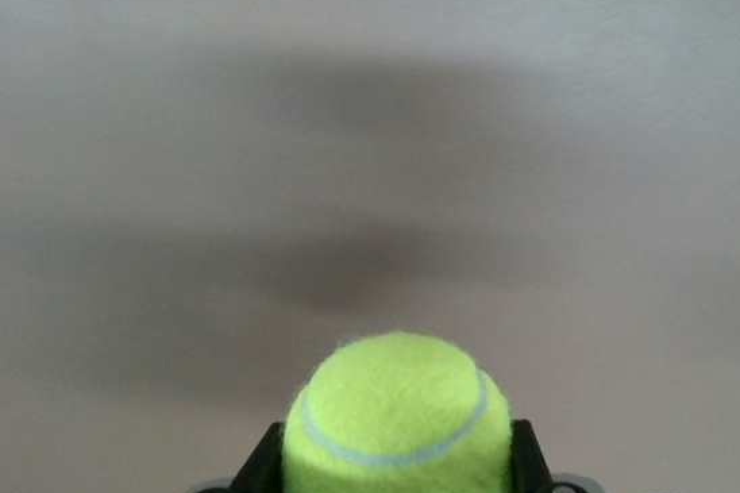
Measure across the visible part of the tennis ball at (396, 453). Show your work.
Actual span ≈ 5.8 cm
Edge pixels: (282, 453), (508, 453)
Span in the image = 508 - 282 = 226 px
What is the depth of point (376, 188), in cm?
31.6
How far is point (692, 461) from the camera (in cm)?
36.1
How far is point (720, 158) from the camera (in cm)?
29.3
